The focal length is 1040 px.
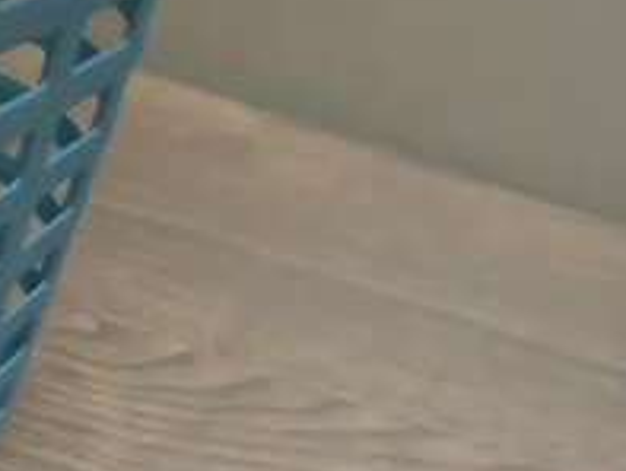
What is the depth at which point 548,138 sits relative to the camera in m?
0.634

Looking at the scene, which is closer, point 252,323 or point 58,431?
point 58,431

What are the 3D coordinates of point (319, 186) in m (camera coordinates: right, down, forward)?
(0.002, -0.027, 0.568)

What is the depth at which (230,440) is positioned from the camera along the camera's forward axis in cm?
37.3

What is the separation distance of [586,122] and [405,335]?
22.7cm

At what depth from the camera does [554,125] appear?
63.0 centimetres

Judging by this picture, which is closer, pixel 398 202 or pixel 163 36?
pixel 398 202

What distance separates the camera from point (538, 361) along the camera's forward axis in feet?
1.589

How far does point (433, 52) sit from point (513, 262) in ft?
0.453

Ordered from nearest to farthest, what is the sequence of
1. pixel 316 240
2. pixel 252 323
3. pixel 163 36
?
pixel 252 323
pixel 316 240
pixel 163 36

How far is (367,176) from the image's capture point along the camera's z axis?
1.960ft

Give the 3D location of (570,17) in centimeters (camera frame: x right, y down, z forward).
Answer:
(14.3, -12.3, 60.0)

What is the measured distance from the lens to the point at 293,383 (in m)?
0.413

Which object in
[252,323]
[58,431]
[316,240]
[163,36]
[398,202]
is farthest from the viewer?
[163,36]

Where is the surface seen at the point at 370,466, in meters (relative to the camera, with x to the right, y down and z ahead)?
(0.020, 0.084, 0.386)

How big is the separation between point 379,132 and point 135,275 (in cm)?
24.6

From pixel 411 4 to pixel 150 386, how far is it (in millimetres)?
314

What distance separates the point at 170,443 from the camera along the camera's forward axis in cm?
36.2

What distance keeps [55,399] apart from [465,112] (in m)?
0.351

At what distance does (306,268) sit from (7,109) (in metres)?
0.308

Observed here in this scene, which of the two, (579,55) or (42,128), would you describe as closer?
(42,128)

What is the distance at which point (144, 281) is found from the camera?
1.449 feet

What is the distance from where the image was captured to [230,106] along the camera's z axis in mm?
625
